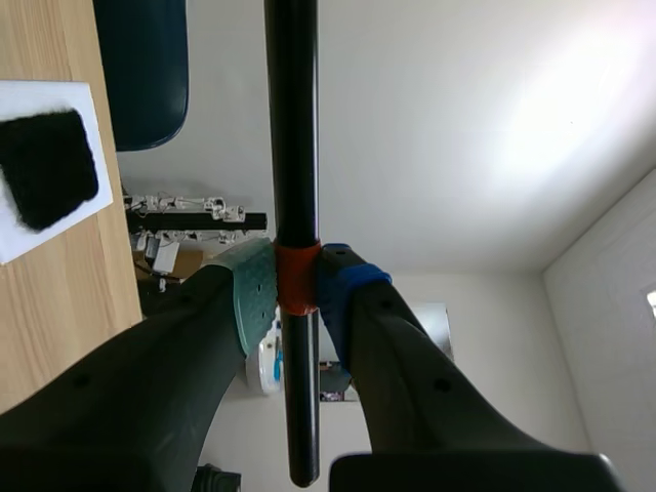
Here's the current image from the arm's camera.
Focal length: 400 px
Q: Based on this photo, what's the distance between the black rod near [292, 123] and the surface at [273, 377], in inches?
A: 96.9 inches
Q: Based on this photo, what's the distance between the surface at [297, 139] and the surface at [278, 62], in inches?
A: 0.8 inches
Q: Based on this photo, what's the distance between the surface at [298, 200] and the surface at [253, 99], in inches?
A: 61.0 inches
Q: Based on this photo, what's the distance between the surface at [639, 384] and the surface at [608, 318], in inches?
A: 13.9 inches
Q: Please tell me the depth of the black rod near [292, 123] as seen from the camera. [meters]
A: 0.105 meters
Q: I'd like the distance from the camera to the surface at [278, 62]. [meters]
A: 0.099 meters
